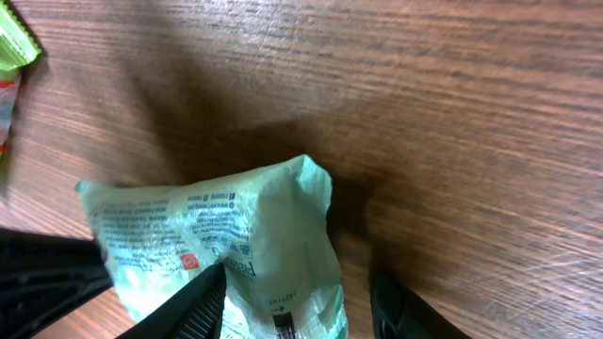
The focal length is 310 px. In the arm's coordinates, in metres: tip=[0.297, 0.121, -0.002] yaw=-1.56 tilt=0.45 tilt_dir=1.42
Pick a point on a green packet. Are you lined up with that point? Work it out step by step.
Green packet: pixel (20, 48)
Going straight down, the gripper lands at: (297, 280)
Error right in the image ≈ -0.145 m
Error up in the image ≈ 0.069 m
Image right, in the arm's axes = (cos(yaw), sin(yaw)) = (cos(-1.56), sin(-1.56)) = (0.011, -1.000)
Image up, in the arm's axes = (-sin(yaw), cos(yaw)) = (1.000, 0.011)
Move = error right × image right + error up × image up = -0.145 × (0.011, -1.000) + 0.069 × (1.000, 0.011) = (0.067, 0.146) m
Goal = tip + move = (0.297, 0.121) + (0.067, 0.146) = (0.364, 0.267) m
Length of the move = √(0.067² + 0.146²) = 0.161 m
Lined up (within 0.02 m)? 0.161 ≥ 0.02, so no
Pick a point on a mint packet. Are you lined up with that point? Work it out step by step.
Mint packet: pixel (241, 219)
Going straight down, the gripper lands at: (297, 280)
Error right in the image ≈ -0.009 m
Error up in the image ≈ 0.026 m
Image right, in the arm's axes = (cos(yaw), sin(yaw)) = (cos(-1.56), sin(-1.56)) = (0.011, -1.000)
Image up, in the arm's axes = (-sin(yaw), cos(yaw)) = (1.000, 0.011)
Move = error right × image right + error up × image up = -0.009 × (0.011, -1.000) + 0.026 × (1.000, 0.011) = (0.026, 0.009) m
Goal = tip + move = (0.297, 0.121) + (0.026, 0.009) = (0.323, 0.130) m
Length of the move = √(0.026² + 0.009²) = 0.028 m
Lined up (within 0.02 m)? 0.028 ≥ 0.02, so no
